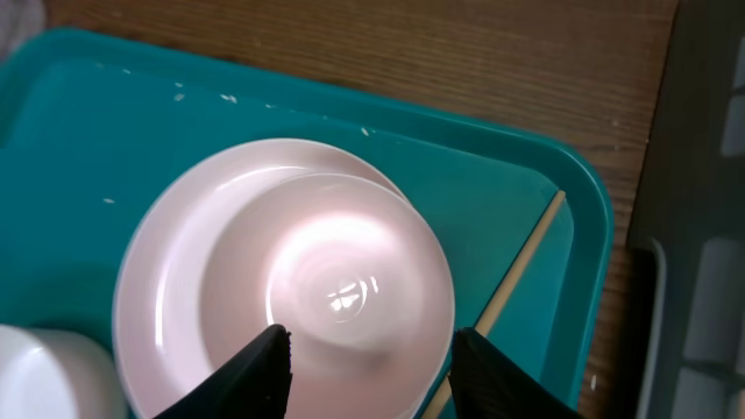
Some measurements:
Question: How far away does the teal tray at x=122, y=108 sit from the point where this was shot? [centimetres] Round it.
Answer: 26 cm

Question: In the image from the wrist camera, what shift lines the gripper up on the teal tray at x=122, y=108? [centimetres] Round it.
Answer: left: 17 cm and up: 3 cm

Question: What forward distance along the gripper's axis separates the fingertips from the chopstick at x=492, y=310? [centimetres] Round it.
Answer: 9 cm

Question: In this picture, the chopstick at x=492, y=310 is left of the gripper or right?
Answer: right

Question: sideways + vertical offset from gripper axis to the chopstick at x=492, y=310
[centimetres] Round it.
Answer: right: 7 cm and down: 6 cm

